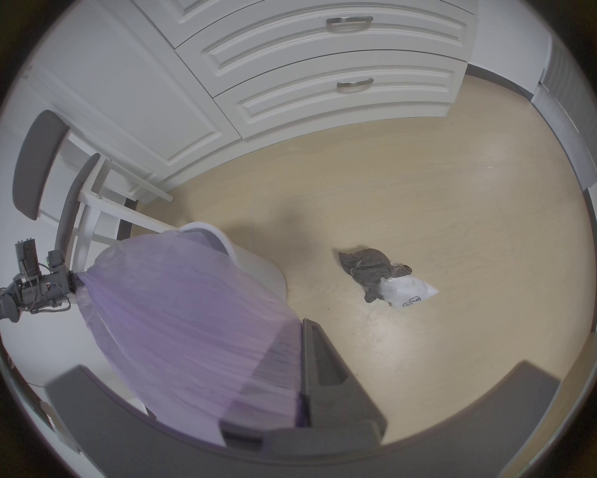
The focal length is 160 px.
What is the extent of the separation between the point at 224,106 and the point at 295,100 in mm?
215

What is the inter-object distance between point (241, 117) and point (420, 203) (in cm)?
59.2

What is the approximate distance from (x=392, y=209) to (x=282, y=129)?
44.8cm

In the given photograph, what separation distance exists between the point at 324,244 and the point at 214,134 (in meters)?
0.53

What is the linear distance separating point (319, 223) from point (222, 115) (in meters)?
0.46

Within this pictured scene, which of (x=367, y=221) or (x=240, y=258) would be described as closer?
(x=240, y=258)

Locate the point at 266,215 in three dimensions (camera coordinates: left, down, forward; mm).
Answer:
(98, -74, 489)

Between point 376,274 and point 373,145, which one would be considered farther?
point 373,145

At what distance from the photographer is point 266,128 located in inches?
18.79

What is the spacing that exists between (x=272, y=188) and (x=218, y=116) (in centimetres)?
29.8

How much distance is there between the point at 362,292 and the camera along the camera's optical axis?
0.36 metres

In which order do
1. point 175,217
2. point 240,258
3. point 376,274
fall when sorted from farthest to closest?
point 175,217 → point 376,274 → point 240,258

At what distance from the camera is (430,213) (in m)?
0.36

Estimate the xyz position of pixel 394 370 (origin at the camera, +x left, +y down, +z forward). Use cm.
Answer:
(-23.2, 31.9, 28.9)

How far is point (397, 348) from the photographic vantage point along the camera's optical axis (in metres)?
0.30

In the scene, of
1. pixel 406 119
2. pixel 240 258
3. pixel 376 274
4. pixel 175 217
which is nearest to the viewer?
pixel 240 258

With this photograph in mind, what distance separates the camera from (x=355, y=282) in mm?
373

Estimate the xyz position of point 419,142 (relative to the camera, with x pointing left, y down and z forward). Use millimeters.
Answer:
(-406, -326, 411)

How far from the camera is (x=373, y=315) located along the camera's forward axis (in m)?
0.34

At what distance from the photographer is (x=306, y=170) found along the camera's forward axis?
0.49 metres

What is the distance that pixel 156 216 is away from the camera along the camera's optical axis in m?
0.68

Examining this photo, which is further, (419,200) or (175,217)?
(175,217)

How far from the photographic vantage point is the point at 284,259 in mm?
438
